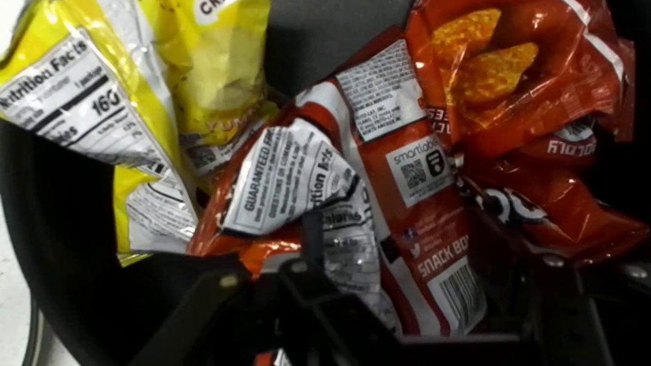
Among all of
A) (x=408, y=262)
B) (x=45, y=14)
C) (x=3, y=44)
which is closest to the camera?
(x=45, y=14)

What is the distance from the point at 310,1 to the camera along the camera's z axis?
222 mm

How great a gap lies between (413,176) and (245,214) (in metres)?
0.071

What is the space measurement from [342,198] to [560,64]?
10.1cm

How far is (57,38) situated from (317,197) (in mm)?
100

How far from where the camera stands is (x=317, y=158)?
157 mm

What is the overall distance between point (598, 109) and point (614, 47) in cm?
2.3

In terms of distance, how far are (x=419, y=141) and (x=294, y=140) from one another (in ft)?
0.184

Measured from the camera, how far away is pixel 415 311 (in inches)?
6.83

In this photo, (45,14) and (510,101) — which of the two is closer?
(45,14)

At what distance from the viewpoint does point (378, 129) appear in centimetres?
17.8

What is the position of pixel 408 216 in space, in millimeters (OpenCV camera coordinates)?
(33, 13, 181)

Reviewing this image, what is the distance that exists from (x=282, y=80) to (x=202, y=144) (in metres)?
0.071

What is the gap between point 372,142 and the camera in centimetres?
17.7

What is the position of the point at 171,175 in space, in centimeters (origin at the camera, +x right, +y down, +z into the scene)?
(-5.9, -0.3, 17.1)

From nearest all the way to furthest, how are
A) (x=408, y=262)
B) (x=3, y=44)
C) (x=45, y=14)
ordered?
(x=45, y=14) → (x=408, y=262) → (x=3, y=44)

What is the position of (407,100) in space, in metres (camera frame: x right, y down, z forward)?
(0.033, -0.034, 0.184)

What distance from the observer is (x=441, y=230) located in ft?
0.618

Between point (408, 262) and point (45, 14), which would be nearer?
point (45, 14)

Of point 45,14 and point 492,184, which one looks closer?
point 45,14

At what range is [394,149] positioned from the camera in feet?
0.590

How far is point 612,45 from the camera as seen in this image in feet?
0.551

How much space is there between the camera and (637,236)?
0.621 ft
